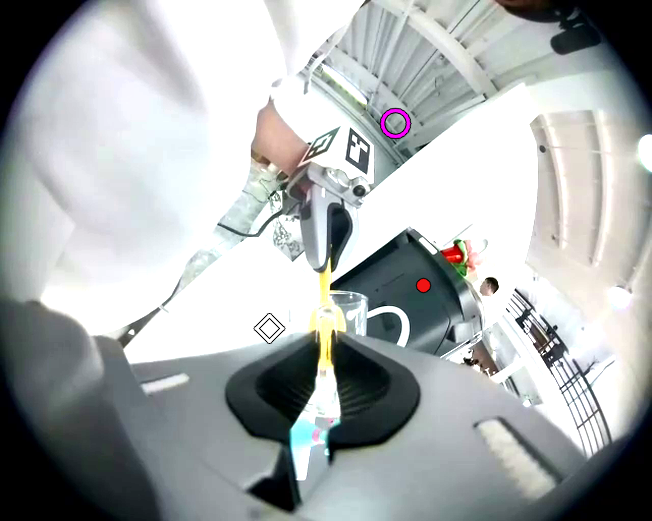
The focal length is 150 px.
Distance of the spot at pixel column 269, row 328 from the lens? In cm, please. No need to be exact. That's 51 cm.
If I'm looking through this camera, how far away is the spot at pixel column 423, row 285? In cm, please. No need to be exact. Close to 54 cm.
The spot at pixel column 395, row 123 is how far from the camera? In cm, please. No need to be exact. Roughly 236 cm from the viewpoint.
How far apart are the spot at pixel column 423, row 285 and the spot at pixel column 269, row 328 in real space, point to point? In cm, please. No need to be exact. It comes to 61 cm.
